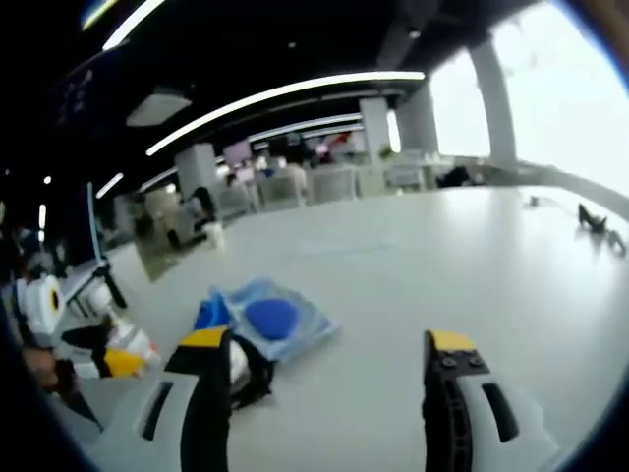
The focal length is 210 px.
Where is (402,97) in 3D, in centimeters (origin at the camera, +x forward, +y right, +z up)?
(455.7, 220.1, 396.8)

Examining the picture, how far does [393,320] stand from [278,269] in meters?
0.300

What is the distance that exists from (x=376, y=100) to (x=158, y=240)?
6840 mm

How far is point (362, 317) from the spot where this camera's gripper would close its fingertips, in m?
0.187

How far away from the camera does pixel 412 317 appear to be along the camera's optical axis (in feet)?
0.898

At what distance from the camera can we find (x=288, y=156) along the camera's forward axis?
3204mm

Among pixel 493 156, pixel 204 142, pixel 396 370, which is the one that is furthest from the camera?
pixel 204 142

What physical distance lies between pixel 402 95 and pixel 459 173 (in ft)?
13.273

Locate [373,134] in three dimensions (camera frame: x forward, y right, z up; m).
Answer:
(4.985, 1.346, 2.827)

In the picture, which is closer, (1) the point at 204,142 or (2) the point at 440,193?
(2) the point at 440,193

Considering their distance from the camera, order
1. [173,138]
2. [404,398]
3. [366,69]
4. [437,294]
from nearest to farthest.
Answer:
[404,398] < [437,294] < [366,69] < [173,138]

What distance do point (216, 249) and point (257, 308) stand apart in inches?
19.23

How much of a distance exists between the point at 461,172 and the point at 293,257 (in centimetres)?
245.3

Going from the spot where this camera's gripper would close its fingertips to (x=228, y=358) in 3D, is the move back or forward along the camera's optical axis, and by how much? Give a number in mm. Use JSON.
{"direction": "back", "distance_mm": 40}

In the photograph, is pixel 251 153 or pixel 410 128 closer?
pixel 251 153

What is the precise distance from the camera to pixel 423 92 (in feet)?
11.194

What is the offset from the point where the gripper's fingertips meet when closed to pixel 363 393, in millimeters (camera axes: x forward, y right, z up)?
(51, 32, -112)

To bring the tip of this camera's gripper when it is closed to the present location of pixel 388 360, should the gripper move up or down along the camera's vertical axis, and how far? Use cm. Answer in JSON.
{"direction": "down", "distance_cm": 9.1}

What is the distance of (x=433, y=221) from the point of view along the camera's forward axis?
1.958 feet

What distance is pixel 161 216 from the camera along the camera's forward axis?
4.178m

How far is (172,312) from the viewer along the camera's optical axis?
36.4cm

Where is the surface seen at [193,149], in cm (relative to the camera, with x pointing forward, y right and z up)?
(433.0, -341.8, 235.4)

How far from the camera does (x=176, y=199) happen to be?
444.6 centimetres

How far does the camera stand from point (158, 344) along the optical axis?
26.6 cm

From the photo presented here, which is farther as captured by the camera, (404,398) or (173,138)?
(173,138)

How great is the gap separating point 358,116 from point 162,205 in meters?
5.779

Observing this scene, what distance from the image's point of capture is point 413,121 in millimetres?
4430
